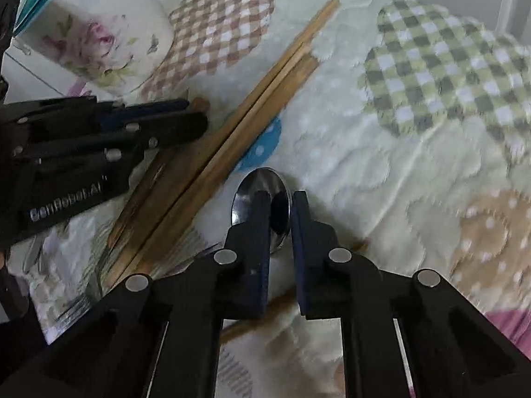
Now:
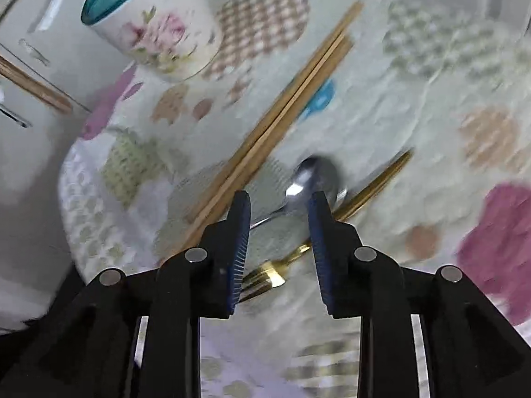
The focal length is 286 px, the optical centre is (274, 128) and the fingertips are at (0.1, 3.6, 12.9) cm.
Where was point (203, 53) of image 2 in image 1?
[144, 64]
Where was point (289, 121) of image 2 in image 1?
[214, 175]
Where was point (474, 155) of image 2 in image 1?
[470, 266]
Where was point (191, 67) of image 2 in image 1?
[131, 81]
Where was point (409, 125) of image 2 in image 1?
[380, 208]
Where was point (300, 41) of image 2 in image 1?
[253, 53]
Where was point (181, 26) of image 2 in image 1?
[108, 35]
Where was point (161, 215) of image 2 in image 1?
[86, 259]
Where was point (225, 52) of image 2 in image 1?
[170, 63]
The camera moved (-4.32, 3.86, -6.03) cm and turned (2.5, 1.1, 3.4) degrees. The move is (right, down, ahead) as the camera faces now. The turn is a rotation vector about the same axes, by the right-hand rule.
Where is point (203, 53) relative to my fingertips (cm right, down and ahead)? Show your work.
Match in image 1: (144, 64)
Lens distortion: too large to triangulate
Depth by eye ≈ 27.3 cm
Right of the camera ≈ -7.1 cm
Down from the camera ≈ -7.4 cm
From the fingertips = (right, down, depth) − fingertips = (-7.1, -7.4, 27.3) − (0.1, 3.6, 12.9) = (-7.2, -11.0, 14.4) cm
Between the fingers? no
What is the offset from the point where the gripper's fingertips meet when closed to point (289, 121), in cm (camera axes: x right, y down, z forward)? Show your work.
Match in image 1: (214, 175)
Lens distortion: small
Without the rotation = (214, 175) rotated by (-2.5, -1.1, -3.4) degrees = (211, 192)
Disparity in x = 211 − 289 = -78 px
Pixels from centre = 211 − 274 = -63 px
Depth = (focal length × move right − pixels from centre × move ahead) ÷ disparity = (286 × (-4.32) − (-63) × (-6.03)) ÷ (-78) = (-1235.52 − 379.89) ÷ (-78) = -1615.41 ÷ (-78) = 20.7 cm
Right of the camera = (x − centre x) × depth ÷ focal length = (289 − 274) × 20.7 ÷ 286 = 1.1 cm
Down from the camera = (y − centre y) × depth ÷ focal length = (121 − 128) × 20.7 ÷ 286 = -0.5 cm
From the fingertips = (right, down, depth) − fingertips = (1.1, -0.5, 20.7) − (0.1, 3.6, 12.9) = (1.0, -4.1, 7.8) cm
Between the fingers? no
